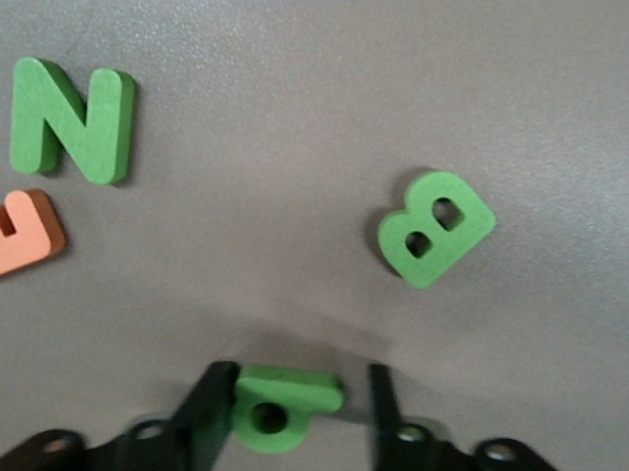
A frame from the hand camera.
Report the depth value at the green letter at (279, 405). Tell me briefly.
0.155m.

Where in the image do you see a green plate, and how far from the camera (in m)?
I don't see the green plate anywhere in the frame.

